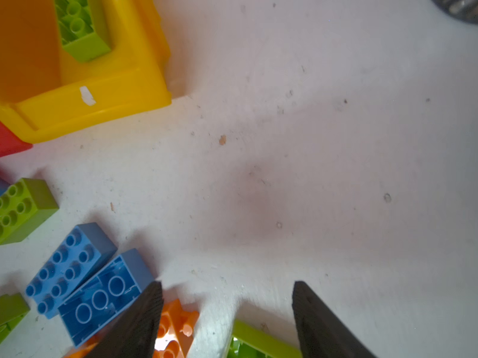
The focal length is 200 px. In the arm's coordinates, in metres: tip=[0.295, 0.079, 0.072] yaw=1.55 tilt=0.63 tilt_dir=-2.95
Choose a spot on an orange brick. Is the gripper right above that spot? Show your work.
Orange brick: at (177, 321)
Going straight down, the gripper lands at: (240, 261)
Error right in the image: about -0.044 m
Error up in the image: about -0.038 m
Image right, in the arm's axes = (cos(yaw), sin(yaw)) = (cos(1.55), sin(1.55)) = (0.021, 1.000)
Image up, in the arm's axes = (-sin(yaw), cos(yaw)) = (-1.000, 0.021)
Move = error right * image right + error up * image up = -0.044 * (0.021, 1.000) + (-0.038) * (-1.000, 0.021) = (0.037, -0.045) m
Target = tip + move = (0.295, 0.079) + (0.037, -0.045) = (0.332, 0.034) m
Distance to move = sqrt(0.037^2 + (-0.045)^2) = 0.058 m
Lined up (within 0.02 m)? 0.058 >= 0.02, so no
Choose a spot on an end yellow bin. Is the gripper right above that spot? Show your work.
End yellow bin: at (12, 65)
Going straight down, the gripper lands at: (240, 261)
Error right in the image: about -0.168 m
Error up in the image: about 0.136 m
Image right, in the arm's axes = (cos(yaw), sin(yaw)) = (cos(1.55), sin(1.55)) = (0.021, 1.000)
Image up, in the arm's axes = (-sin(yaw), cos(yaw)) = (-1.000, 0.021)
Move = error right * image right + error up * image up = -0.168 * (0.021, 1.000) + 0.136 * (-1.000, 0.021) = (-0.140, -0.165) m
Target = tip + move = (0.295, 0.079) + (-0.140, -0.165) = (0.155, -0.086) m
Distance to move = sqrt((-0.140)^2 + (-0.165)^2) = 0.216 m
Lined up (within 0.02 m)? 0.216 >= 0.02, so no
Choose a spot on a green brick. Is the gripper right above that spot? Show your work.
Green brick: at (21, 209)
Going straight down, the gripper lands at: (240, 261)
Error right in the image: about -0.180 m
Error up in the image: about 0.035 m
Image right, in the arm's axes = (cos(yaw), sin(yaw)) = (cos(1.55), sin(1.55)) = (0.021, 1.000)
Image up, in the arm's axes = (-sin(yaw), cos(yaw)) = (-1.000, 0.021)
Move = error right * image right + error up * image up = -0.180 * (0.021, 1.000) + 0.035 * (-1.000, 0.021) = (-0.039, -0.179) m
Target = tip + move = (0.295, 0.079) + (-0.039, -0.179) = (0.256, -0.100) m
Distance to move = sqrt((-0.039)^2 + (-0.179)^2) = 0.183 m
Lined up (within 0.02 m)? 0.183 >= 0.02, so no
